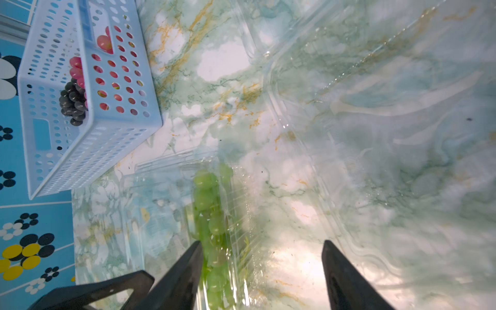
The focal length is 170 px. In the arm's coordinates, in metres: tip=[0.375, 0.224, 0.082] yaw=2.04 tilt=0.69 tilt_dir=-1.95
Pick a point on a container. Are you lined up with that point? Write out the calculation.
Container: at (69, 154)
Where the gripper would land if it went straight down: (295, 215)
Gap right in the picture ≈ -0.279 m
Gap up in the picture ≈ 0.051 m
Picture right, in the arm's axes = (cos(yaw), sin(yaw)) = (cos(2.04), sin(2.04)) = (-0.452, 0.892)
Picture up, in the arm's axes = (-sin(yaw), cos(yaw)) = (-0.892, -0.452)
Move = gap right × picture right + gap up × picture up = -0.279 × (-0.452, 0.892) + 0.051 × (-0.892, -0.452) = (0.081, -0.272) m
New position = tip + move = (0.375, 0.224) + (0.081, -0.272) = (0.456, -0.048) m
Length of the move = √(0.081² + (-0.272)²) = 0.284 m
Lined up (within 0.02 m)? 0.284 ≥ 0.02, so no
